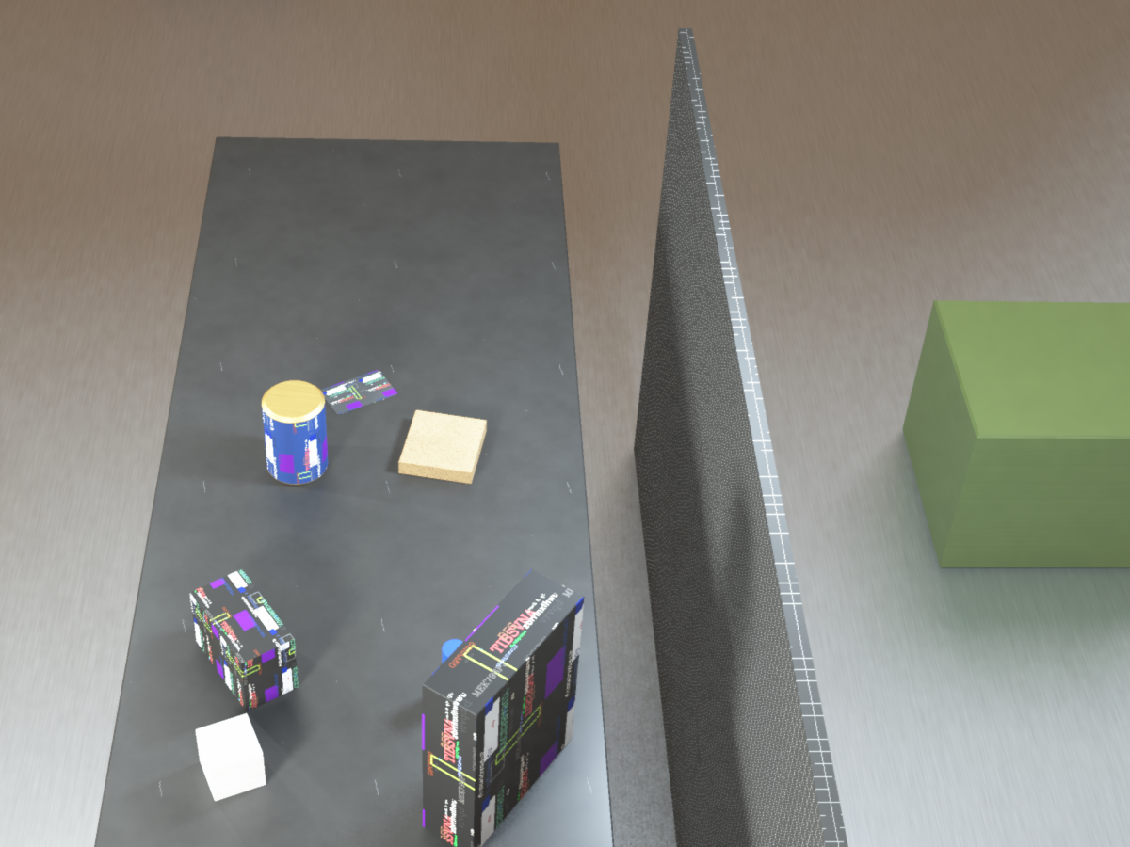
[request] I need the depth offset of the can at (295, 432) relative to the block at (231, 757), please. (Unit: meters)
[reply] 0.30
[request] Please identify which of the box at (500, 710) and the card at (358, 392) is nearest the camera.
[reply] box
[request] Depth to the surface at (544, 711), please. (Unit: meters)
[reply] 1.80
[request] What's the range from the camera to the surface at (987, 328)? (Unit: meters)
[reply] 3.02
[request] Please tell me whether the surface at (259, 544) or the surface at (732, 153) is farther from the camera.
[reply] surface at (732, 153)
